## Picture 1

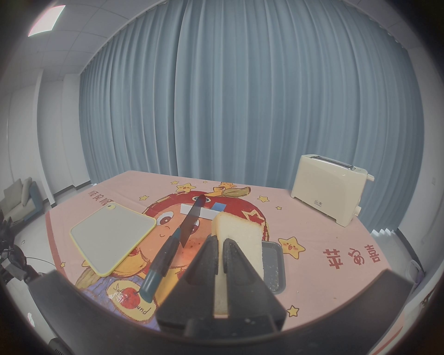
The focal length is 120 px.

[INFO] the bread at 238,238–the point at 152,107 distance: 136.2 cm.
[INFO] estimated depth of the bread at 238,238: 9.1 cm.
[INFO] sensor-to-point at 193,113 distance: 93.4 cm.
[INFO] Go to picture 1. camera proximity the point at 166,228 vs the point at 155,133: The point at 166,228.
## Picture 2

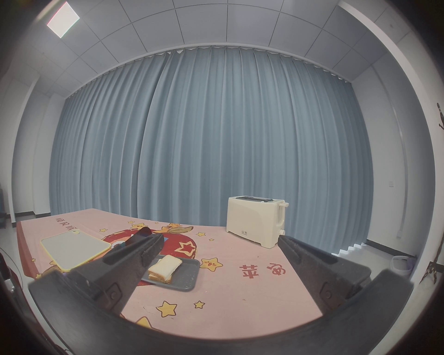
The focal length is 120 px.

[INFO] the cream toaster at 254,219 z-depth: 41.3 cm.
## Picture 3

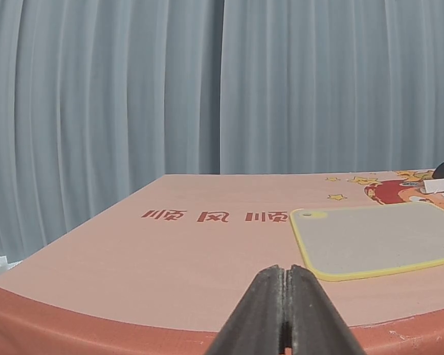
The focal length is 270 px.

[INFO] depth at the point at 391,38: 97.5 cm.
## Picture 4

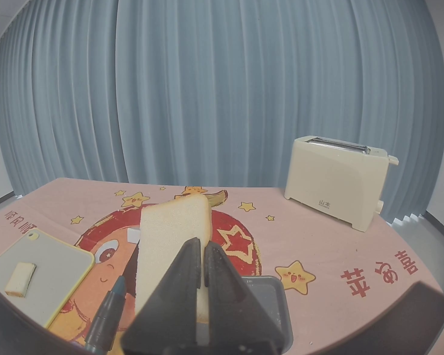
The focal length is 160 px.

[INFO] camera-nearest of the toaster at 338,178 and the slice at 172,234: The slice.
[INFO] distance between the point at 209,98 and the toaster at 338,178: 75.1 cm.
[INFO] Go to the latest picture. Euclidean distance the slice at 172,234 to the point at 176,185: 100.6 cm.
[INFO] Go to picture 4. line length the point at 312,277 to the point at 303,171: 23.1 cm.
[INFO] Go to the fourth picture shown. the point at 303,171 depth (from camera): 35.7 cm.
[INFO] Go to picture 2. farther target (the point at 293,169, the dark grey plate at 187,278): The point at 293,169.
